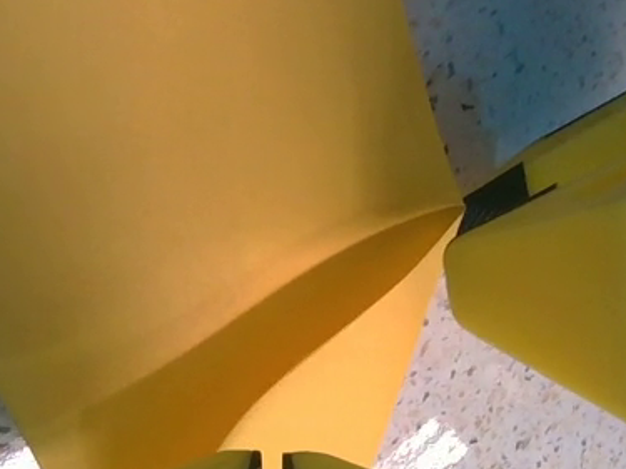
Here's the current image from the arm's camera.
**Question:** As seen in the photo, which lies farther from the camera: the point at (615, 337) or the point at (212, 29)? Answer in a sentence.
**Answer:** The point at (212, 29), it's more distant.

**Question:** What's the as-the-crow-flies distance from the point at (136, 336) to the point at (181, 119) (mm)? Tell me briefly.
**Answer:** 40 millimeters or so.

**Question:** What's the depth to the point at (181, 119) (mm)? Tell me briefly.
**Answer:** Roughly 115 millimeters.

